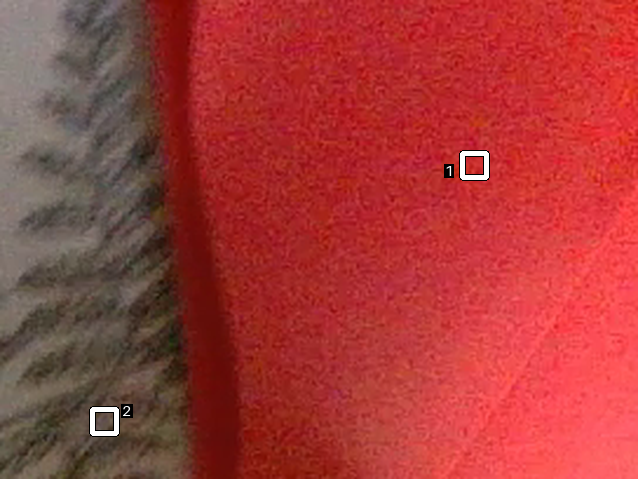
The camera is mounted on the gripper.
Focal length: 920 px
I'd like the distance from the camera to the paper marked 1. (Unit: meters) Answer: 0.083 metres
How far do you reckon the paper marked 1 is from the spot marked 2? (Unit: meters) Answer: 0.039 metres
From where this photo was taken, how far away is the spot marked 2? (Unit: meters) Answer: 0.071 metres
